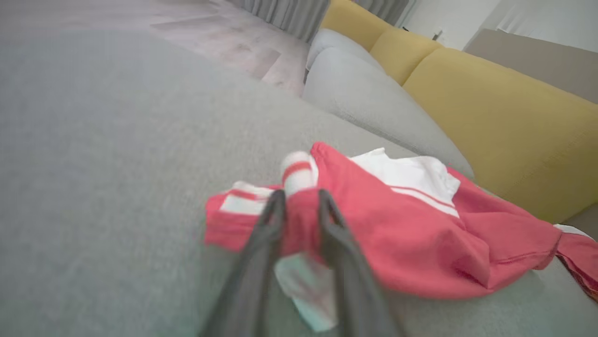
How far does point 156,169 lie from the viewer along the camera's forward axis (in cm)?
16.2

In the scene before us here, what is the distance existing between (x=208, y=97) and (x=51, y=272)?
21.0 centimetres

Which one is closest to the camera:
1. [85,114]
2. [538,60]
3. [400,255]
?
[400,255]

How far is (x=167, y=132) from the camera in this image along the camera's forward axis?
0.193 metres

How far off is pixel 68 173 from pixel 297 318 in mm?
167

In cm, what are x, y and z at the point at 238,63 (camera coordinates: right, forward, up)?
(-39.3, 146.2, 73.7)

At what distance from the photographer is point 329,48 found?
1.374m

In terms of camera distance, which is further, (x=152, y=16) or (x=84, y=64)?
(x=152, y=16)

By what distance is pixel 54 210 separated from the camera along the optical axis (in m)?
0.119

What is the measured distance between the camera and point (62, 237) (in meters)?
0.113

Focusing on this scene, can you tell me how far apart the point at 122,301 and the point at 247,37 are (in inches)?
93.73

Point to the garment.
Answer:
[397, 234]

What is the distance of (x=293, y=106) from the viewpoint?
0.348m

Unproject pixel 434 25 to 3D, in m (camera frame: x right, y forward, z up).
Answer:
(1.241, 2.020, 1.388)

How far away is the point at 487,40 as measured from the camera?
4.491ft

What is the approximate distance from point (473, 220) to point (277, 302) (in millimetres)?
242

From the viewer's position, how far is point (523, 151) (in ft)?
2.151
